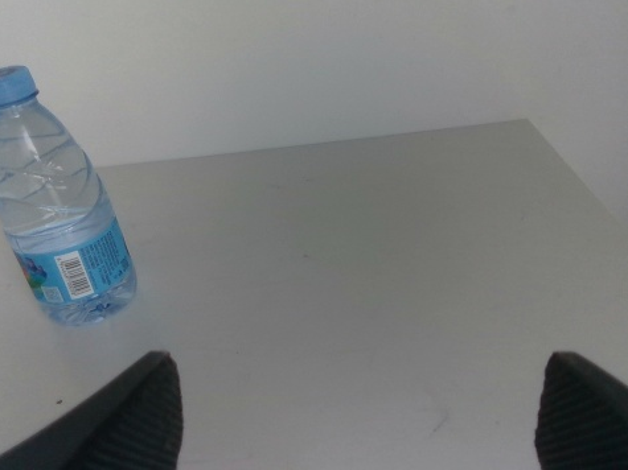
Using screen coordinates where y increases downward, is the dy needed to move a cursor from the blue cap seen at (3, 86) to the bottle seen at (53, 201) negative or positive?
positive
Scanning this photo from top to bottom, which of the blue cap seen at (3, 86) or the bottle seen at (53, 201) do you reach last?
the bottle
